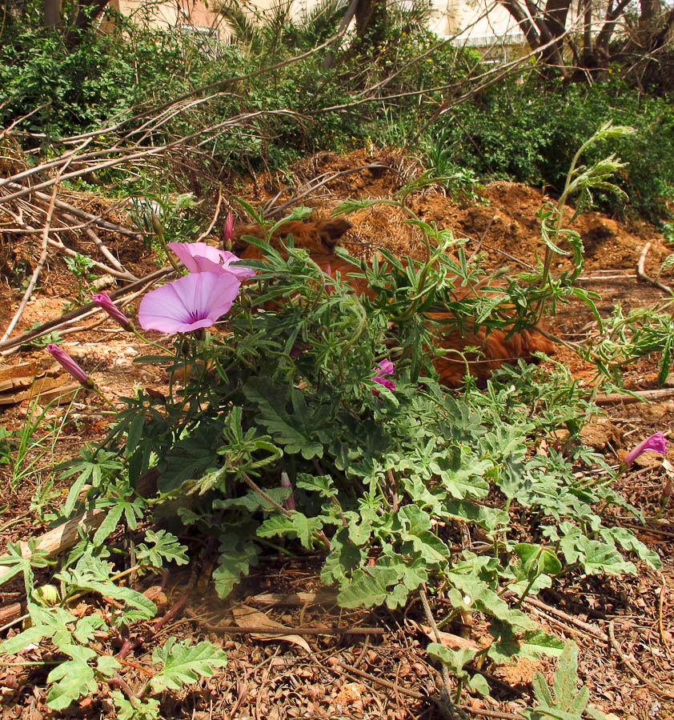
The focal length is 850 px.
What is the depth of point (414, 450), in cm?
48.5
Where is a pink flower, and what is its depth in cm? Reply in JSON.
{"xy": [189, 302], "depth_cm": 39.5}
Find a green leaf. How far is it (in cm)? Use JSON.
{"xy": [286, 423], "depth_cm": 43.9}
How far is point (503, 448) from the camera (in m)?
0.48
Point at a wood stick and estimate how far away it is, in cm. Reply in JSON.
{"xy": [290, 630], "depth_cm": 42.8}
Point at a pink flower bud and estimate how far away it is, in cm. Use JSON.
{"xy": [647, 446], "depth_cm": 51.8}
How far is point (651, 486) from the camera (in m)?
0.58
